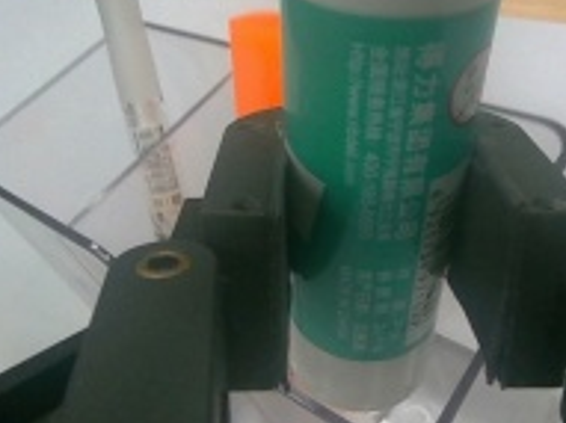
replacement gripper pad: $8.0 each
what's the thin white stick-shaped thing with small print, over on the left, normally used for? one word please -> writing
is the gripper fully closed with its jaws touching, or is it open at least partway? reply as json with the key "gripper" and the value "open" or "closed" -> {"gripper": "open"}
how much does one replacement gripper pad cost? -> $8.0 each
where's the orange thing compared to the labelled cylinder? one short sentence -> the orange thing is behind the cylinder, just to its left.
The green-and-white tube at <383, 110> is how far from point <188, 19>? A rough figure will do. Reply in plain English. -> Between point <188, 19> and the green-and-white tube at <383, 110>, the distance is 33 cm.
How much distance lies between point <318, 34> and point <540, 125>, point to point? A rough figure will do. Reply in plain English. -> Measured point to point, point <318, 34> and point <540, 125> are 4 cm apart.
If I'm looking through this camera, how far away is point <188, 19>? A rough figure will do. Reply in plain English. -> From the look of it, point <188, 19> is 39 cm from the camera.
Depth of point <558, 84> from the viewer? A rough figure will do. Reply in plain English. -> The camera sees point <558, 84> at a depth of 26 cm.
